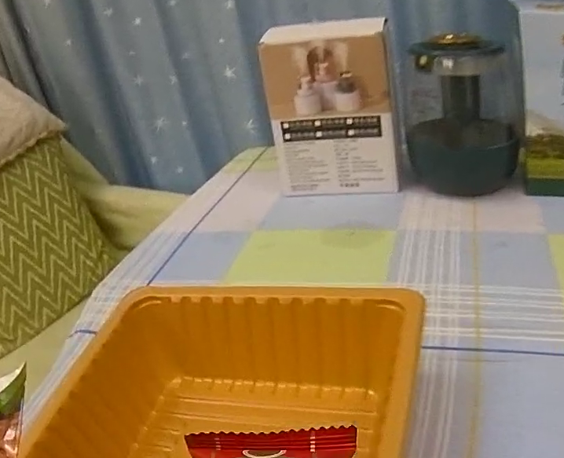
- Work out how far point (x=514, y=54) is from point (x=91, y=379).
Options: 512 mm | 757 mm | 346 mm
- 512 mm
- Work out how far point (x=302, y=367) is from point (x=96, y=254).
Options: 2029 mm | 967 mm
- 967 mm
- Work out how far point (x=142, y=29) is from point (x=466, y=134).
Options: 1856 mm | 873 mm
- 873 mm
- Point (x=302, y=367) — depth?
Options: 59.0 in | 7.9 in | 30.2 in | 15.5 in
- 15.5 in
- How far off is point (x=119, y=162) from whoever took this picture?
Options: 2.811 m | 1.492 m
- 1.492 m
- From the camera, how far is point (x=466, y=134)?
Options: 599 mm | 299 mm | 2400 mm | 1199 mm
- 599 mm
